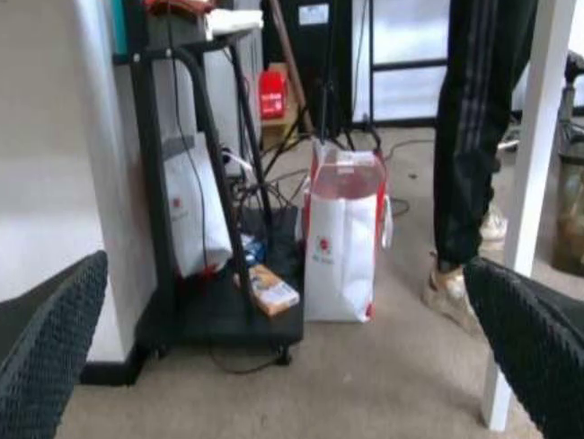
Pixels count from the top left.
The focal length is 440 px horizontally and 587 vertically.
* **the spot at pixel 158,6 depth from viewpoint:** 0.914 m
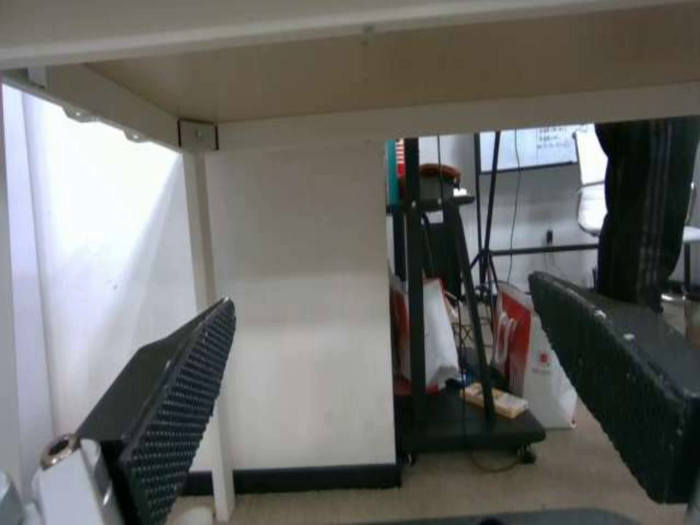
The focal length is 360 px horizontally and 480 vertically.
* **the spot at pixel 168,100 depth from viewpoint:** 0.603 m
